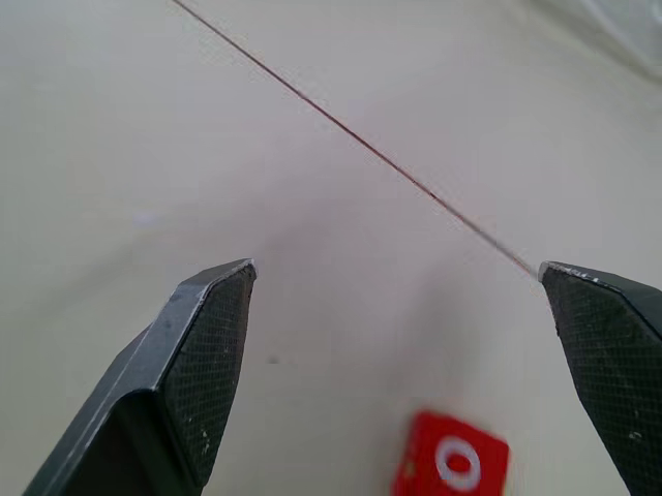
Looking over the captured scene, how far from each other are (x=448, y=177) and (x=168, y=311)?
146 mm

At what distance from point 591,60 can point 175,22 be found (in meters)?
0.25

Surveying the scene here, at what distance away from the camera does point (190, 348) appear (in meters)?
0.07

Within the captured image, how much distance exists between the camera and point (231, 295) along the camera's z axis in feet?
0.28

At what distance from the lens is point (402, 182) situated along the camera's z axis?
6.98 inches

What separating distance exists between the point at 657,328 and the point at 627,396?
0.01m

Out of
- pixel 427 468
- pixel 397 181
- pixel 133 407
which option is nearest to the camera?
pixel 133 407

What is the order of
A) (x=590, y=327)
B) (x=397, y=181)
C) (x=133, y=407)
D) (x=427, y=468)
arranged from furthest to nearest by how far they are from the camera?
(x=397, y=181) > (x=427, y=468) > (x=590, y=327) > (x=133, y=407)

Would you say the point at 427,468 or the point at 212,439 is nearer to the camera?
the point at 212,439

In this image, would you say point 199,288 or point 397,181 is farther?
point 397,181

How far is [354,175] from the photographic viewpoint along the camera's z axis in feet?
0.57

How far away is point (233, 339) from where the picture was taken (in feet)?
0.27

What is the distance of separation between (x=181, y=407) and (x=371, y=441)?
0.07 m

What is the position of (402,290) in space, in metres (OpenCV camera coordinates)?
(0.028, 0.016, 0.148)

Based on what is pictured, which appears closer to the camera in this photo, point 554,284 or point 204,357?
point 204,357

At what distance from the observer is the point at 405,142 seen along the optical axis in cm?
18.9

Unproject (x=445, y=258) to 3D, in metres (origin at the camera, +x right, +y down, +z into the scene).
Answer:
(0.047, 0.005, 0.160)

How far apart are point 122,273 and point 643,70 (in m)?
0.33

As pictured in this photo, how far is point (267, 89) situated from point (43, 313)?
13.1 centimetres

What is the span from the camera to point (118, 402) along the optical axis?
0.05m

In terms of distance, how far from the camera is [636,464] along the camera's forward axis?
0.07m

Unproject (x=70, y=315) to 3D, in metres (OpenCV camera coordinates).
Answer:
(-0.079, 0.021, 0.124)

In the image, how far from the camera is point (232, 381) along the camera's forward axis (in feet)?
0.27
